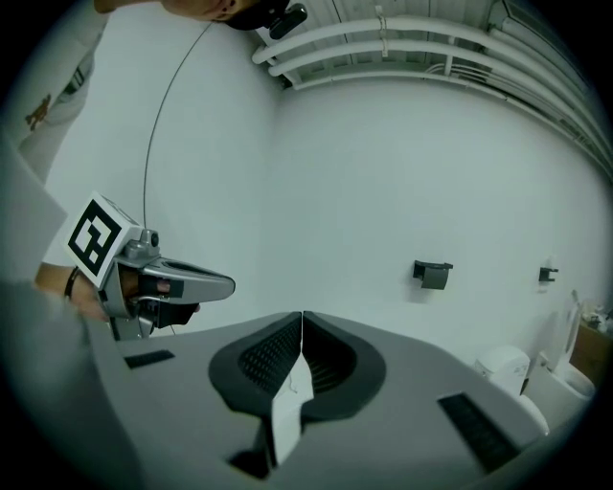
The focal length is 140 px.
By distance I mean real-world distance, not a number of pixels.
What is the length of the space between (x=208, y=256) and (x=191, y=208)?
260 millimetres

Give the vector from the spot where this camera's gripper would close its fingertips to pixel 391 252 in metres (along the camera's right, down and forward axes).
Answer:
(0.471, 0.005, 0.610)

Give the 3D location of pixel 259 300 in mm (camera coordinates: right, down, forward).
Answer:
(-370, 472, 1066)

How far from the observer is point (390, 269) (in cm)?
71.5

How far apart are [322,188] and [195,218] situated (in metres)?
0.738

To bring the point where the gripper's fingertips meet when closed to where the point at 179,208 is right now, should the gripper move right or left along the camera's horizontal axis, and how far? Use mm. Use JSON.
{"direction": "left", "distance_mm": 556}

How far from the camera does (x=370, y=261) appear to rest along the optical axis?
0.762 m

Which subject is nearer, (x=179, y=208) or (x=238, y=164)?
(x=179, y=208)

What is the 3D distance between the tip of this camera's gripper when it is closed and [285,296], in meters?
0.934

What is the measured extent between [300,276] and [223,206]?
63.4cm

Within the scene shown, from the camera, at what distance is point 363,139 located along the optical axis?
0.780 metres

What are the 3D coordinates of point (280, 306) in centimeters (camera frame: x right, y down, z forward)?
(-18.7, 47.5, 98.8)

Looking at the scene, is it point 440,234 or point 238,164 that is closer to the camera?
point 440,234

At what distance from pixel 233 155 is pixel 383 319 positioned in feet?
4.305

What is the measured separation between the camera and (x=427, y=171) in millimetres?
630

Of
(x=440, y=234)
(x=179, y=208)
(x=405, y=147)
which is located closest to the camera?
(x=179, y=208)

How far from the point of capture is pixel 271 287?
102.1 cm

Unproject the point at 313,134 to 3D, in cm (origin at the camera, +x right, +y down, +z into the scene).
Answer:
(5.8, -79.1, 92.1)

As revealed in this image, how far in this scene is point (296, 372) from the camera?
21.81 inches

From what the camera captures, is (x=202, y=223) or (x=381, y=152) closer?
(x=202, y=223)

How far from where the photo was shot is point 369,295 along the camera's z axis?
75.5cm

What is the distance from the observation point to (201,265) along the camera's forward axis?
2.098ft

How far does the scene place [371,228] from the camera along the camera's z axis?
76.3cm

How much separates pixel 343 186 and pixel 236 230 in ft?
2.338

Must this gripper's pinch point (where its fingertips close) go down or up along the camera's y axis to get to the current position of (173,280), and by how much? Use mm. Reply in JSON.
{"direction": "up", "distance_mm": 19}

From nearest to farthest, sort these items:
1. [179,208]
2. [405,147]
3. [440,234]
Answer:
[179,208], [440,234], [405,147]

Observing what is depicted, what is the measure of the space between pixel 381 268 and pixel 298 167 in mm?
859
